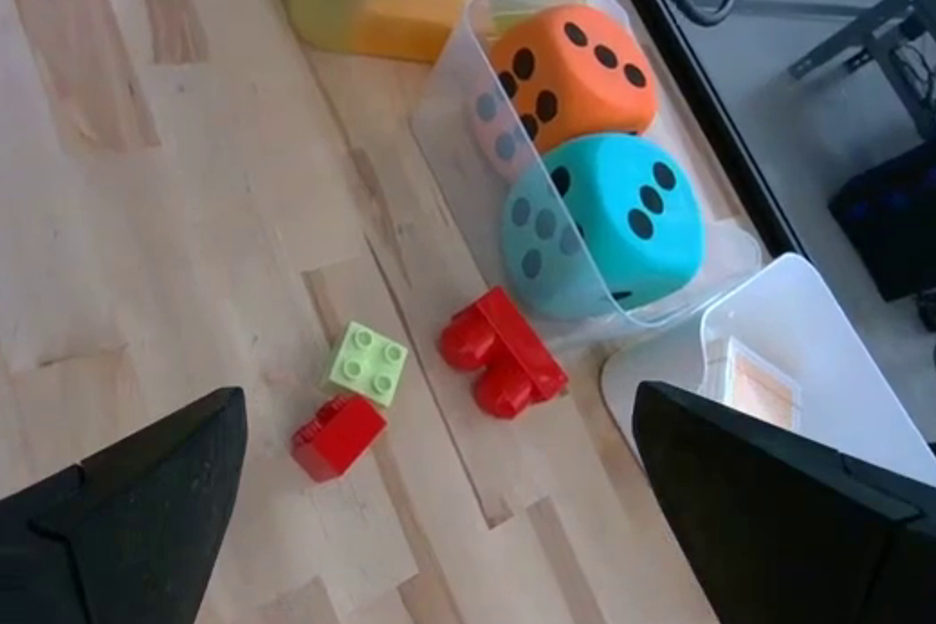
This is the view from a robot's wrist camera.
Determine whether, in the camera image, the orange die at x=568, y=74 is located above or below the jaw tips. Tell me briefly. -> In the camera image, the orange die at x=568, y=74 is above the jaw tips.
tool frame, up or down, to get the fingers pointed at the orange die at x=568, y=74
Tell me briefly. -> Move up.
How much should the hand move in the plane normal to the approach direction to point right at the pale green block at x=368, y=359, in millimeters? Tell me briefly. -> You'd move 26 mm left and 60 mm down.
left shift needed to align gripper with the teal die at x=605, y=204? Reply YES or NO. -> NO.
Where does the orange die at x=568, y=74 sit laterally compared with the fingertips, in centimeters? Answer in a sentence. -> The arm's lateral step to align the jaws with the orange die at x=568, y=74 is 7.9 cm right.
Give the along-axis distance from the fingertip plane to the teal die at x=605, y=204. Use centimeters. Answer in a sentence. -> Projected onto the approach axis, the distance from the fingertips to the teal die at x=605, y=204 comes to 19.4 cm.
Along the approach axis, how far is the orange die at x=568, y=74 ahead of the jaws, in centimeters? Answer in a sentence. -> Along the tool axis, the orange die at x=568, y=74 sits beyond the tool tip by 24.2 cm.
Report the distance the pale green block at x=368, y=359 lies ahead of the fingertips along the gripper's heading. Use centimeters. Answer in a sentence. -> Along the tool axis, the pale green block at x=368, y=359 sits beyond the tool tip by 15.6 cm.
